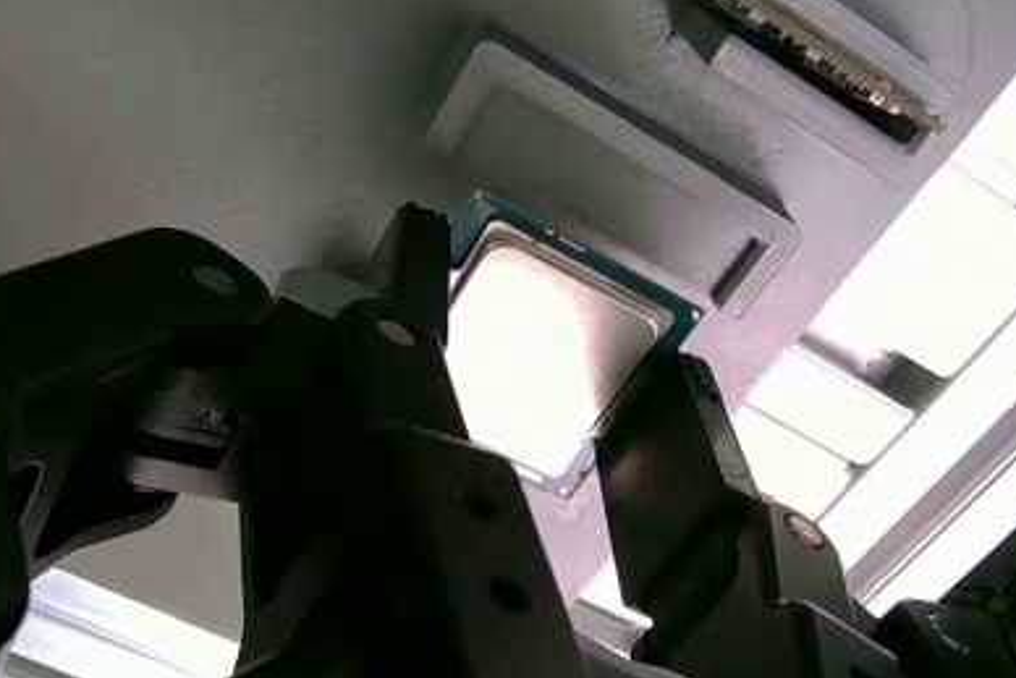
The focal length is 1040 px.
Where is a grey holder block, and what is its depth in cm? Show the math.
Location: (525, 121)
Endpoints: (451, 86), (774, 270)
Size in the image = sqrt((774 - 451)**2 + (270 - 86)**2) = 372 px
True size ~ 5.8 cm
Depth = focal length * true size / size in the image = 1040 * 5.8 / 372 = 16.2 cm
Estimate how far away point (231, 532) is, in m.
0.206
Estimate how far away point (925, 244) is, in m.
0.180
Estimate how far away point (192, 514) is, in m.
0.203
